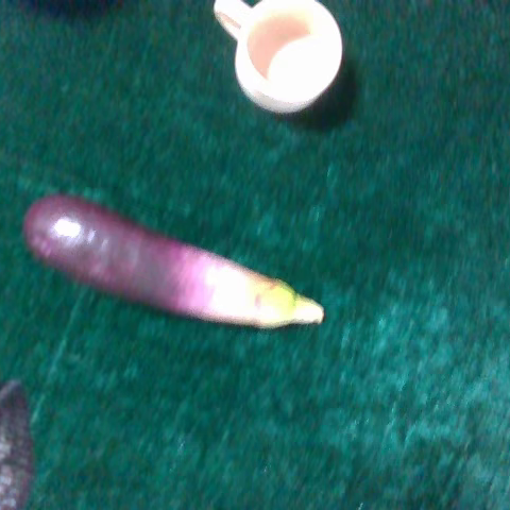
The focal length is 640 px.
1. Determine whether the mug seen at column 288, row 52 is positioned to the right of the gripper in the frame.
Yes.
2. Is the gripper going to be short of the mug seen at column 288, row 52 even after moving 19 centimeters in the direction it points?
Yes.
